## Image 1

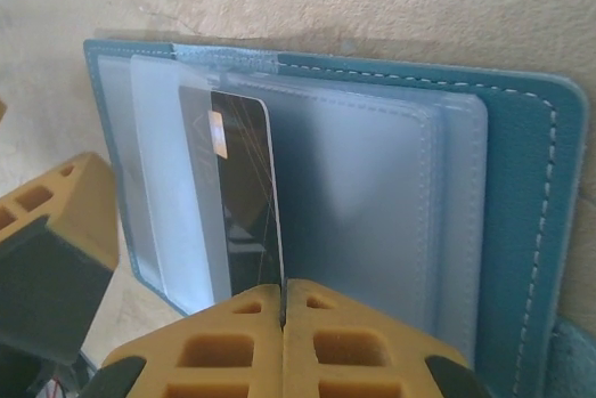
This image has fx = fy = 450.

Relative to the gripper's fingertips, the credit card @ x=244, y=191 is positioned 0.011 m to the left, 0.010 m up and 0.028 m forward.
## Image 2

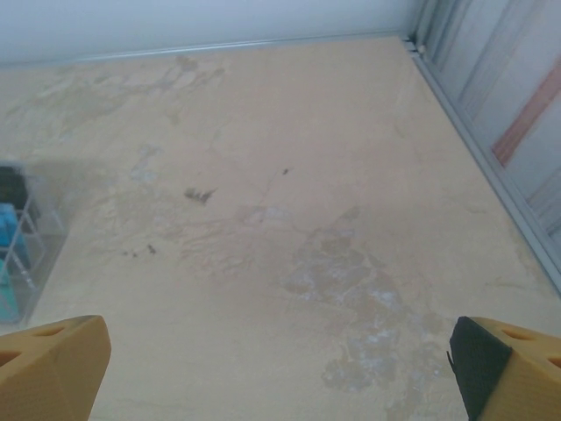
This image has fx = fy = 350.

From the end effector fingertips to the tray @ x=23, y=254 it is 0.298 m.
